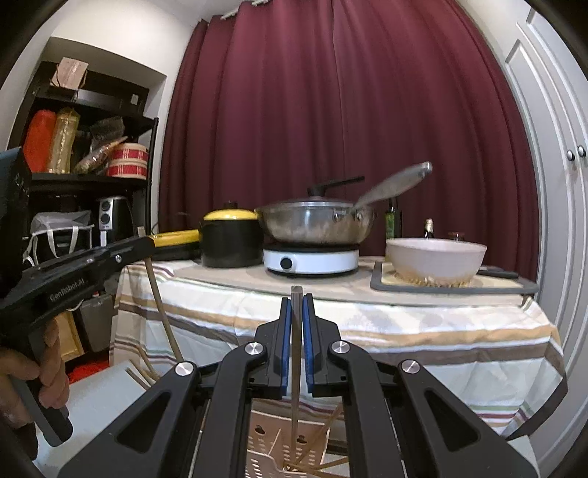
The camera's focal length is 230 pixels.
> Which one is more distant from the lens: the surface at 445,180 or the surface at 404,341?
surface at 445,180
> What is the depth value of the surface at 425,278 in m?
0.371
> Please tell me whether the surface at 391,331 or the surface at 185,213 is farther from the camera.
surface at 185,213
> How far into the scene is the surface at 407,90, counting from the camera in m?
0.678
